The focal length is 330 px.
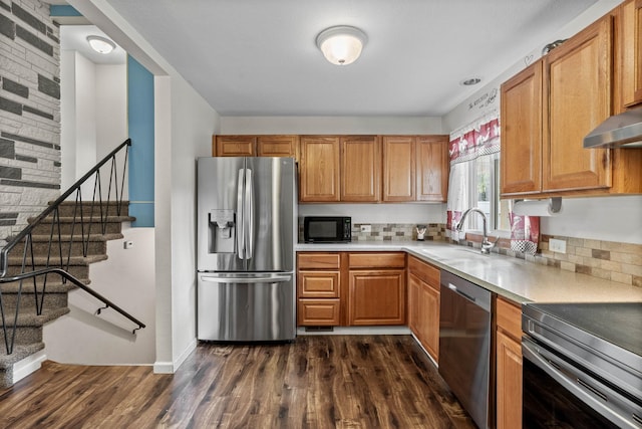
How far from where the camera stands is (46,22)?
2996mm

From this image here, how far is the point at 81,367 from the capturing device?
8.95 feet

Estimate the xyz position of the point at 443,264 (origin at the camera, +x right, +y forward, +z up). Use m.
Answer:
(0.86, 2.33, -0.35)

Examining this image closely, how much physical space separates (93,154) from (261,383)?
3.07 m

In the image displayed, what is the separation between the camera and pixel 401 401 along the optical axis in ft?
7.32

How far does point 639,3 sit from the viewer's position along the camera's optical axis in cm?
128

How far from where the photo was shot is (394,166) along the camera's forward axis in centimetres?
375

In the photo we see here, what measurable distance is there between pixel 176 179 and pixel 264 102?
4.38ft

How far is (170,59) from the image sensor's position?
253 cm

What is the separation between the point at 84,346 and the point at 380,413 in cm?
337

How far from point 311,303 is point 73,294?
257 cm

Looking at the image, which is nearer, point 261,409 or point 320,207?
point 261,409

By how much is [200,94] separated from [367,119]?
6.38 ft

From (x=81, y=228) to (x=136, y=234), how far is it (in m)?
0.53

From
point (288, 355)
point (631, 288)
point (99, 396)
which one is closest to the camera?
point (631, 288)

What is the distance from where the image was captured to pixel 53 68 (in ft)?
10.1

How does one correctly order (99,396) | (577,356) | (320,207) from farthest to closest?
(320,207), (99,396), (577,356)

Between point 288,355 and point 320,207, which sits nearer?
point 288,355

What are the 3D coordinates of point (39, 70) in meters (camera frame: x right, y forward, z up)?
(-2.49, 2.93, 1.27)

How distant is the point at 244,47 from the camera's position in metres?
2.32

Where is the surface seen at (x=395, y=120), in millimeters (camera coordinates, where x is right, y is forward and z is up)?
(921, 4082, 1162)

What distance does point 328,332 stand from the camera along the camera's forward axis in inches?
137

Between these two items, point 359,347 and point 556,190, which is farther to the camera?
point 359,347
